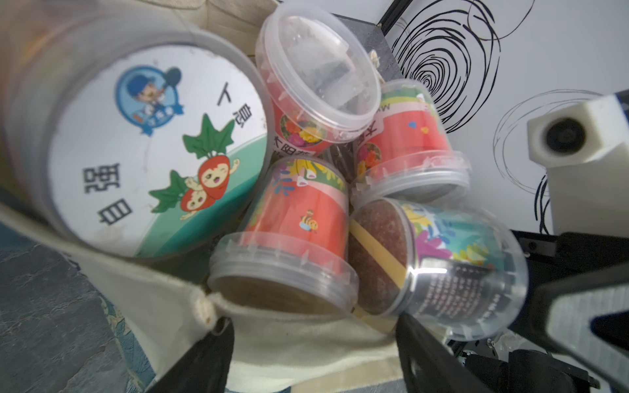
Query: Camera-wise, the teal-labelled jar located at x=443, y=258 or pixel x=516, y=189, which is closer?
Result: the teal-labelled jar located at x=443, y=258
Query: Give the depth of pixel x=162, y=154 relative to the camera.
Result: 73 millimeters
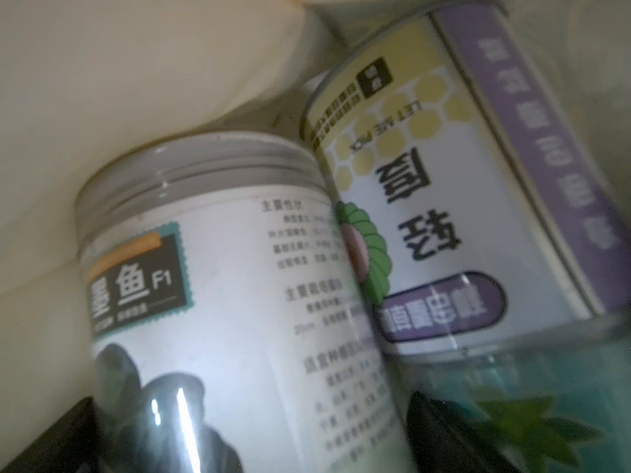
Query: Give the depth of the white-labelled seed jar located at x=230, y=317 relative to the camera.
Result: 70 millimeters
